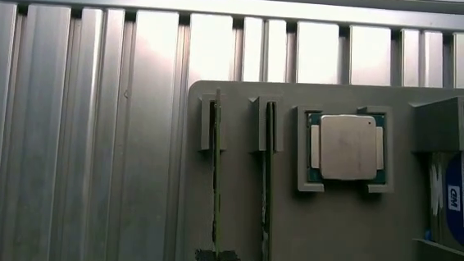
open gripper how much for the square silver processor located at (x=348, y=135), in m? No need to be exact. I'd estimate 0.04 m.
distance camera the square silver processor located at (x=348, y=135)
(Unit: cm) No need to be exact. It's about 21 cm away.
